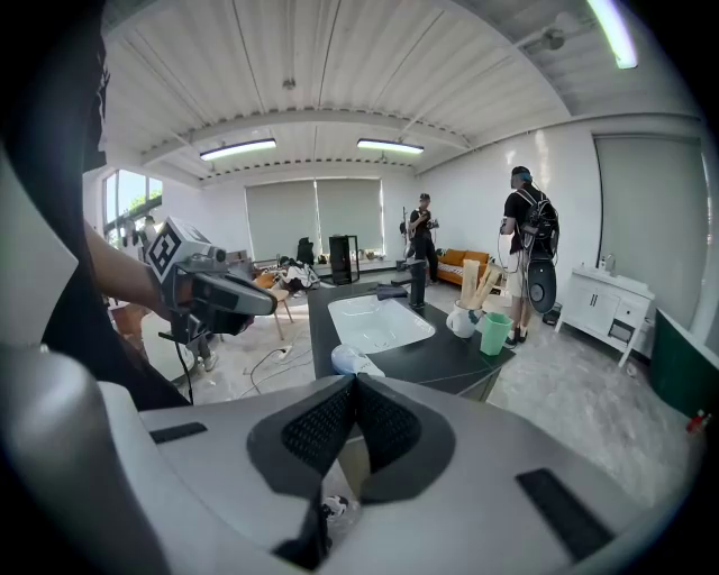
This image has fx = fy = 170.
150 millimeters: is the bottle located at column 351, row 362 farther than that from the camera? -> yes
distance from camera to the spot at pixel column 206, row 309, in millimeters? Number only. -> 157
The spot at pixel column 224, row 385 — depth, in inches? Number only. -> 41.7
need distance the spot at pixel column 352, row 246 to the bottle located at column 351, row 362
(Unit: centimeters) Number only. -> 347.4
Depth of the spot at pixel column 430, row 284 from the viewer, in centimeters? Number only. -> 321.1
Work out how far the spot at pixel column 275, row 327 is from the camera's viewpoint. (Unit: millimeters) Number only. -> 1956
